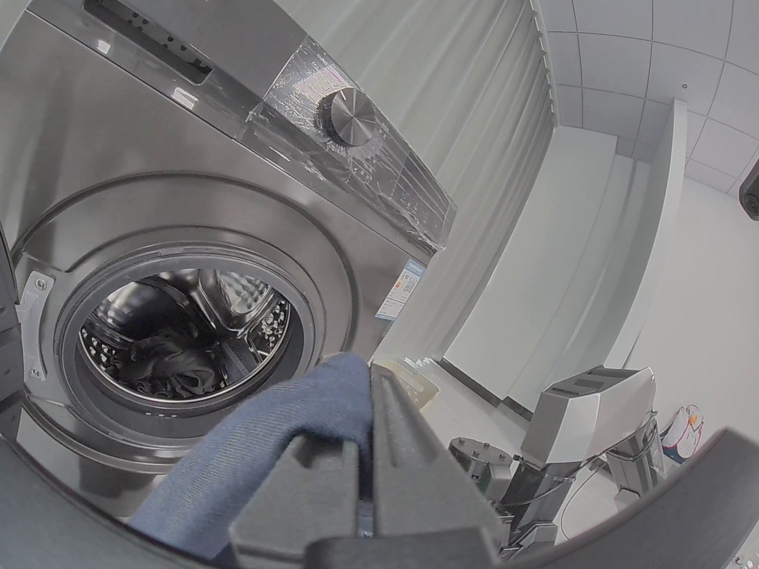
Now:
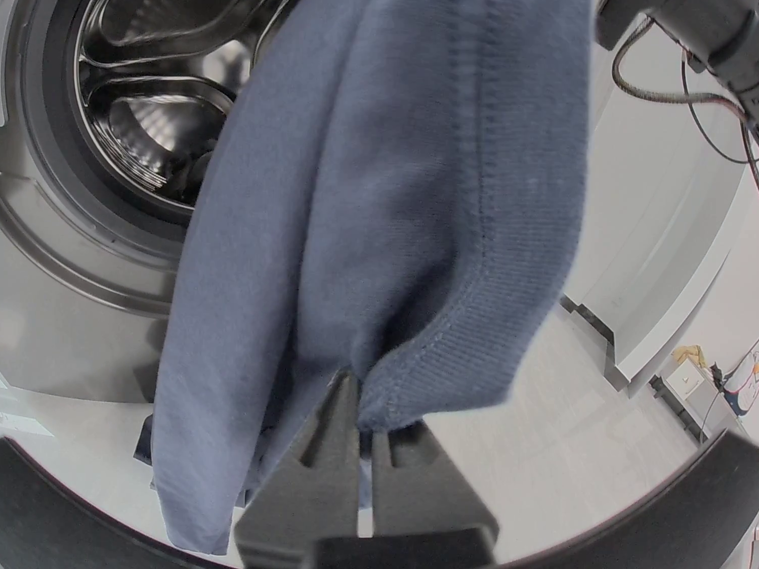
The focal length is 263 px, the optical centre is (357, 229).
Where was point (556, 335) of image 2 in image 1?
[478, 434]
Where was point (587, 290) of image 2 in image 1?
[510, 384]
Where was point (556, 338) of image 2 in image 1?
[477, 438]
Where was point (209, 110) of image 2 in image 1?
[162, 295]
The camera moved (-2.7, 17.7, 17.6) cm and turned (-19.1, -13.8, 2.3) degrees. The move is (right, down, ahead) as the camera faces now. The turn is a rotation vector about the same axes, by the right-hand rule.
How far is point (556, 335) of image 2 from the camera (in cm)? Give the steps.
In image 1: (478, 434)
Lens distortion: too large to triangulate
Depth ≈ 123.0 cm
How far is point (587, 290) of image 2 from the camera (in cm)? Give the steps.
In image 1: (510, 384)
Lens distortion: too large to triangulate
Depth ≈ 170.6 cm
